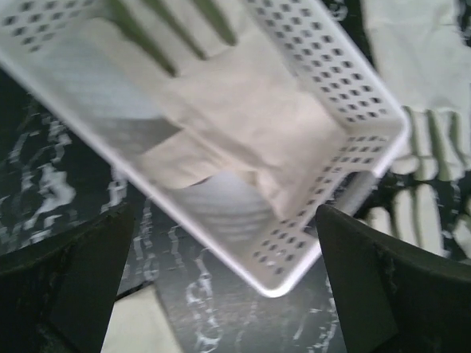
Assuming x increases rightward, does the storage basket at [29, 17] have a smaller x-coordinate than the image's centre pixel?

yes

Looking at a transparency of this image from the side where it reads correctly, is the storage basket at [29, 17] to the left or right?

left

